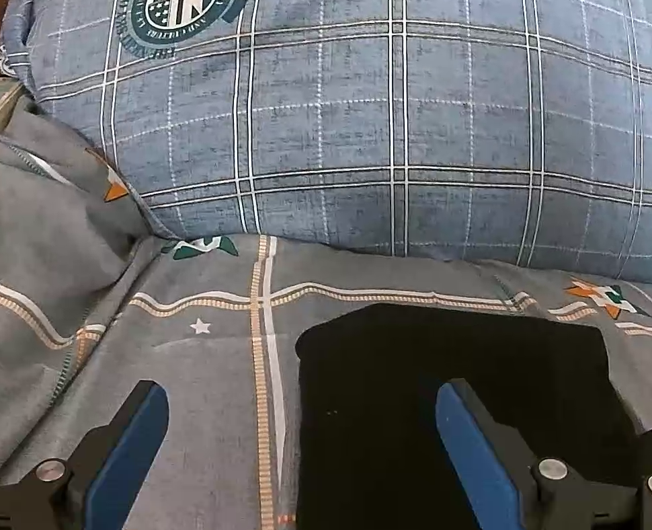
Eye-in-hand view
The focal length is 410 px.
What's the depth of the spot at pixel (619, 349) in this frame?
289 millimeters
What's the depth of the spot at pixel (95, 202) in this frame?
358 millimeters
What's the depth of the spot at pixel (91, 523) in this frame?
56 millimeters
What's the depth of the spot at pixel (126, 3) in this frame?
357 millimeters
